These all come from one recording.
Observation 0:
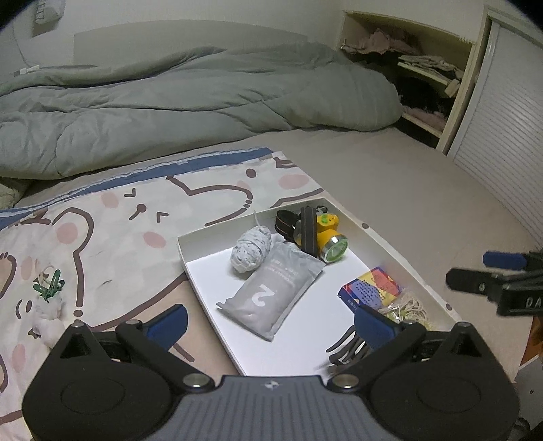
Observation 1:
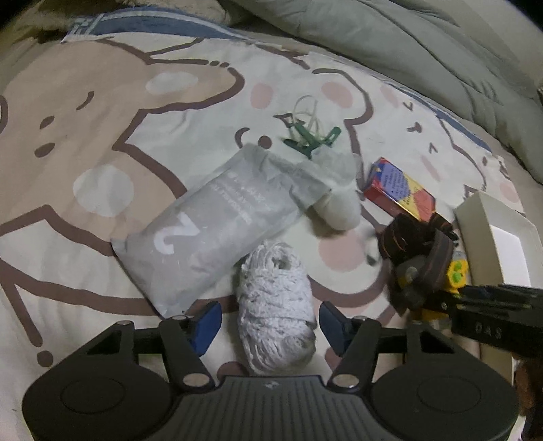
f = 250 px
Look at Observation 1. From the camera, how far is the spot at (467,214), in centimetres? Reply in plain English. That's 26.0 cm.
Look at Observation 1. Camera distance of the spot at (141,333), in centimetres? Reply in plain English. The spot at (141,333) sits about 8.8 cm away.
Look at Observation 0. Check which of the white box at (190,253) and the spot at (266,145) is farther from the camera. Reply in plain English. The spot at (266,145).
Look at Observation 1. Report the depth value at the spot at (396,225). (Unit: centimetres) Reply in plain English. It's about 19.6 cm away.
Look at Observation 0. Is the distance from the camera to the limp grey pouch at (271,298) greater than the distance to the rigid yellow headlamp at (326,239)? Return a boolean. False
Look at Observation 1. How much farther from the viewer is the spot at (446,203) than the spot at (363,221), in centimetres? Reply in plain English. 5.9 cm farther.
